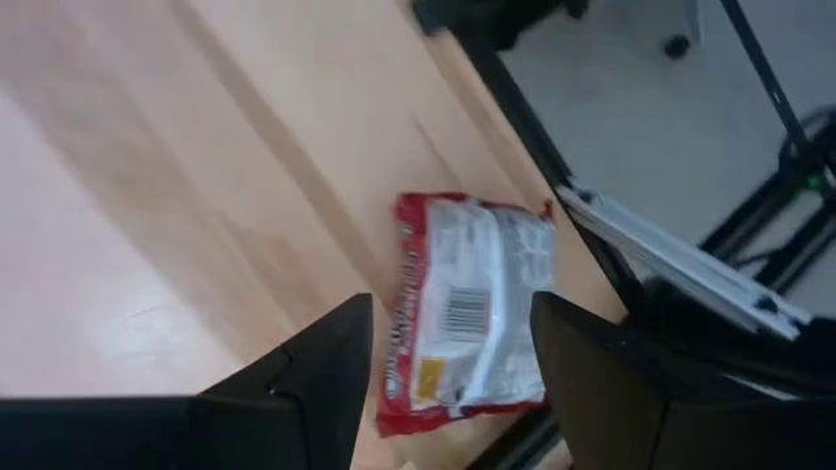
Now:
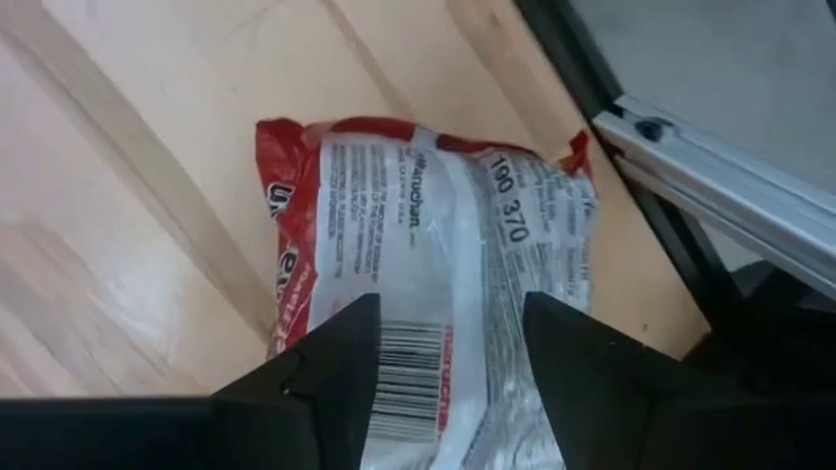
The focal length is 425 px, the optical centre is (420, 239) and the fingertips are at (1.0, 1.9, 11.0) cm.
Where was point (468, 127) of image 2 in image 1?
[487, 190]
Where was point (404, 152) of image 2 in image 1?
[464, 208]
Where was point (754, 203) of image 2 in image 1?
[653, 247]
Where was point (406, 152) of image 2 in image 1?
[465, 208]
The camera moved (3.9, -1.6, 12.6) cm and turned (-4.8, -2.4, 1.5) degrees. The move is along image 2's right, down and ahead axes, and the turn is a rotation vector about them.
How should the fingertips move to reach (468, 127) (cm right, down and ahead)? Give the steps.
Same point in image 1: (487, 190)
Lens distortion: small
Corrected for the turn = (487, 190) rotated by (4.8, 2.4, -1.5) degrees = (505, 151)
Disparity in x = 505 − 468 = 37 px
Pixels from centre = 505 − 420 = 85 px
Depth = (focal length × move right − pixels from centre × move ahead) / disparity = (425 × 3.9 − 85 × 12.6) / 37 = (1657.5 − 1071) / 37 = 586.5 / 37 = 15.9 cm
Right of the camera = (x − centre x) × depth / focal length = (468 − 420) × 15.9 / 425 = 1.8 cm
Down from the camera = (y − centre y) × depth / focal length = (127 − 239) × 15.9 / 425 = -4.2 cm
From the fingertips = (right, down, depth) − fingertips = (1.8, -4.2, 15.9) − (1.0, 1.9, 11.0) = (0.8, -6.1, 4.9) cm
Between the fingers? no
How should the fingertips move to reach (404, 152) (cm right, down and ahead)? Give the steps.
Same point in image 1: (464, 208)
Lens distortion: small
Corrected for the turn = (464, 208) rotated by (4.8, 2.4, -1.5) degrees = (481, 170)
Disparity in x = 481 − 404 = 77 px
Pixels from centre = 481 − 420 = 61 px
Depth = (focal length × move right − pixels from centre × move ahead) / disparity = (425 × 3.9 − 61 × 12.6) / 77 = (1657.5 − 768.6) / 77 = 888.9 / 77 = 11.5 cm
Right of the camera = (x − centre x) × depth / focal length = (404 − 420) × 11.5 / 425 = -0.4 cm
Down from the camera = (y − centre y) × depth / focal length = (152 − 239) × 11.5 / 425 = -2.4 cm
From the fingertips = (right, down, depth) − fingertips = (-0.4, -2.4, 11.5) − (1.0, 1.9, 11.0) = (-1.4, -4.3, 0.5) cm
Between the fingers? no
